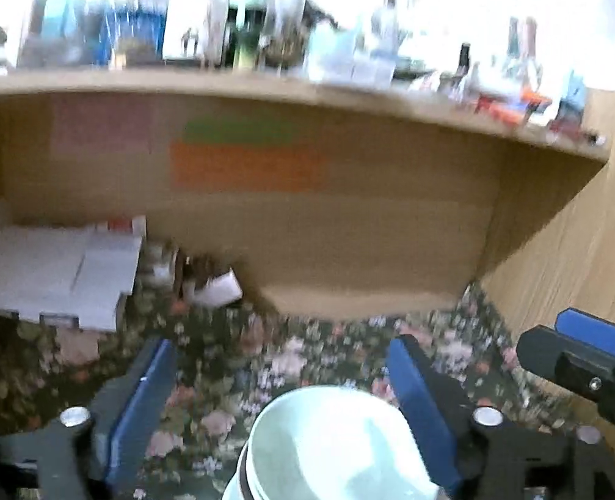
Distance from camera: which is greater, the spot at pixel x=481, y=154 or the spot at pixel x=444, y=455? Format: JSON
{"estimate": "spot at pixel x=481, y=154"}

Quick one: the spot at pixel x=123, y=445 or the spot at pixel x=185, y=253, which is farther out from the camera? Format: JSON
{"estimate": "spot at pixel x=185, y=253"}

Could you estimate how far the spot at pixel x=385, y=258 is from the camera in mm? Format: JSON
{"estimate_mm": 580}

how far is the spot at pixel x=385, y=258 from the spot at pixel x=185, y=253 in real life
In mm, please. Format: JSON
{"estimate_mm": 300}

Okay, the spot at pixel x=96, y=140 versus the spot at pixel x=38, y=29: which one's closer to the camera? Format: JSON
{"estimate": "spot at pixel x=38, y=29"}

